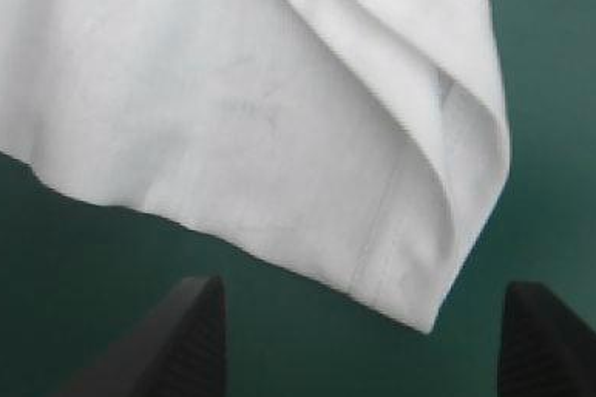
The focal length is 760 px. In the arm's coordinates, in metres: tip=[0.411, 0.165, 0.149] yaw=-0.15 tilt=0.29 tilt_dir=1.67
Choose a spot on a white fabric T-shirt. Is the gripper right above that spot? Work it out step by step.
White fabric T-shirt: at (209, 8)
Spot straight below the gripper: (376, 255)
Gap right in the picture ≈ -0.040 m
Gap up in the picture ≈ 0.056 m
Picture right, in the arm's axes = (cos(yaw), sin(yaw)) = (cos(-0.15), sin(-0.15)) = (0.989, -0.149)
Picture up, in the arm's axes = (-sin(yaw), cos(yaw)) = (0.149, 0.989)
Move = gap right × picture right + gap up × picture up = -0.040 × (0.989, -0.149) + 0.056 × (0.149, 0.989) = (-0.031, 0.061) m
New position = tip + move = (0.411, 0.165) + (-0.031, 0.061) = (0.380, 0.226) m
Length of the move = √((-0.031)² + 0.061²) = 0.068 m
Lined up (within 0.02 m)? 0.068 ≥ 0.02, so no
